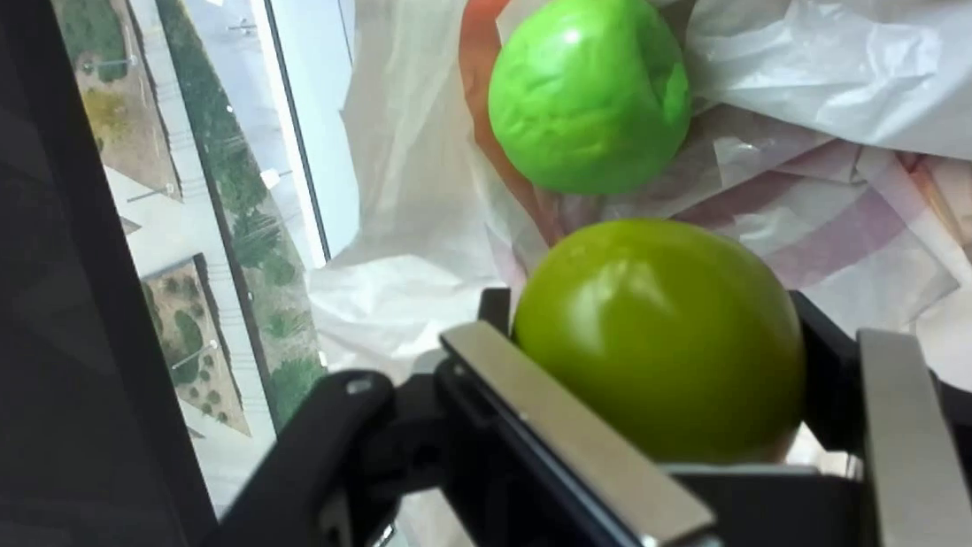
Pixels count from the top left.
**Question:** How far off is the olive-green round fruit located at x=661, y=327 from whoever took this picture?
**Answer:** It's roughly 12.4 centimetres from the lens.

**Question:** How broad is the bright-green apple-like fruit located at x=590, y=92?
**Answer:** Maybe 7.2 centimetres.

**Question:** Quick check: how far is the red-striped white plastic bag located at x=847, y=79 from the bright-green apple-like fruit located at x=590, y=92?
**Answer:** Around 9.4 centimetres, point to point.

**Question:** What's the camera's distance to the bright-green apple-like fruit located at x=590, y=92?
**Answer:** Estimated at 21.3 centimetres.

